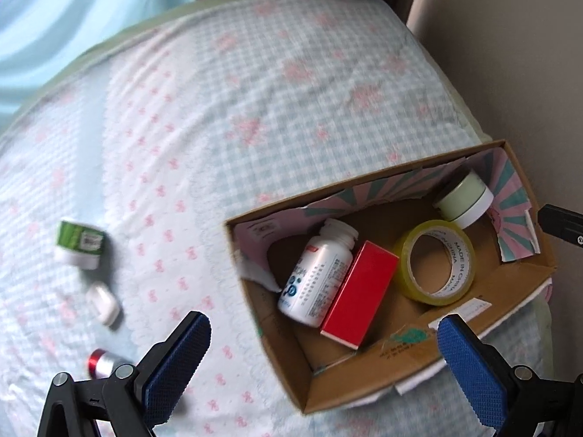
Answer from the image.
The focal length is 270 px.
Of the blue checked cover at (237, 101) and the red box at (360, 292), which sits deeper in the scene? The blue checked cover.
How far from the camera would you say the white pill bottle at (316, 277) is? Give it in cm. 25 cm.
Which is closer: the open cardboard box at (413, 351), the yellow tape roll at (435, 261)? The open cardboard box.
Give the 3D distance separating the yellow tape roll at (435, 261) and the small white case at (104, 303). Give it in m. 0.43 m.
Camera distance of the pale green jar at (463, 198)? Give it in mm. 267 mm.
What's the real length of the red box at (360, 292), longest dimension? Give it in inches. 4 in.
